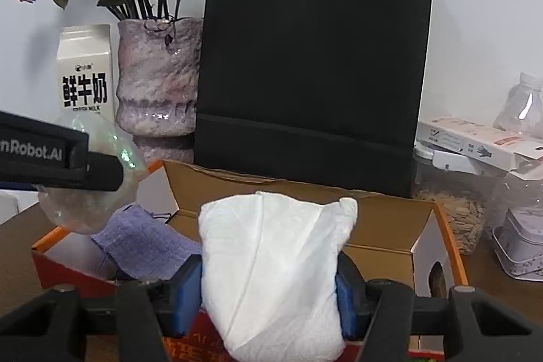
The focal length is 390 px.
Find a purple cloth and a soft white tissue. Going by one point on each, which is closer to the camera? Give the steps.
Purple cloth: at (143, 247), depth ≈ 34.3 cm
Soft white tissue: at (270, 249), depth ≈ 12.7 cm
Depths: 12.7 < 34.3
Answer: soft white tissue
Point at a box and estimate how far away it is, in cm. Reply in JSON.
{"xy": [514, 152], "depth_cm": 32.0}
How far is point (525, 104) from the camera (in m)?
0.40
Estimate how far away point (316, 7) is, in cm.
37.1
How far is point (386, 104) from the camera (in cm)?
37.4
